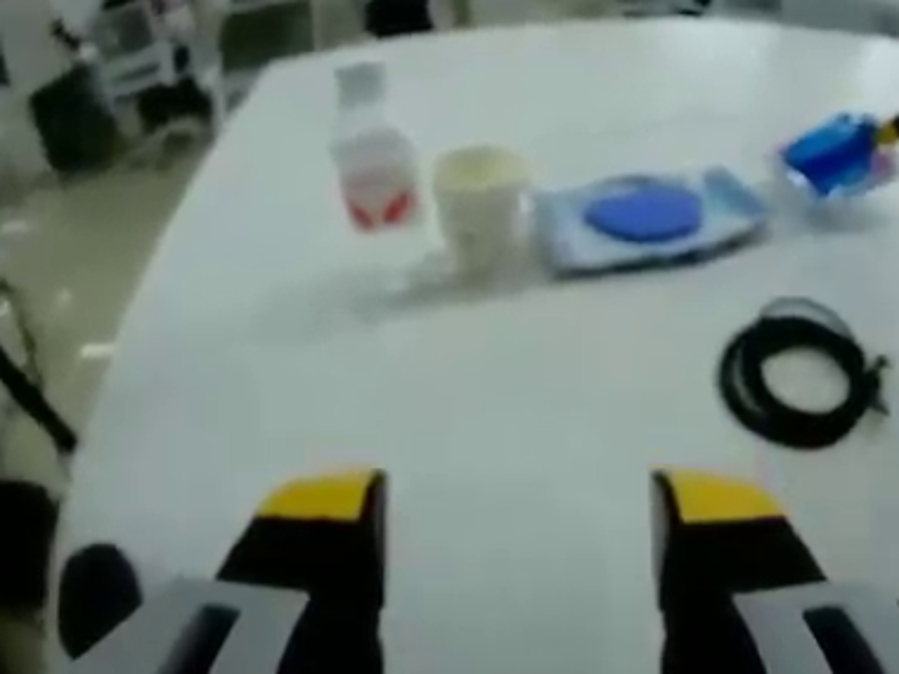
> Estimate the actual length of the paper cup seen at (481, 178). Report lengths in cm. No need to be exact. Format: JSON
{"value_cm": 10}
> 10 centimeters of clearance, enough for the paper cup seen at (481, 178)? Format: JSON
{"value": true}
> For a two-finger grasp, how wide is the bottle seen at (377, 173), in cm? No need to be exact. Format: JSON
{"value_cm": 5}
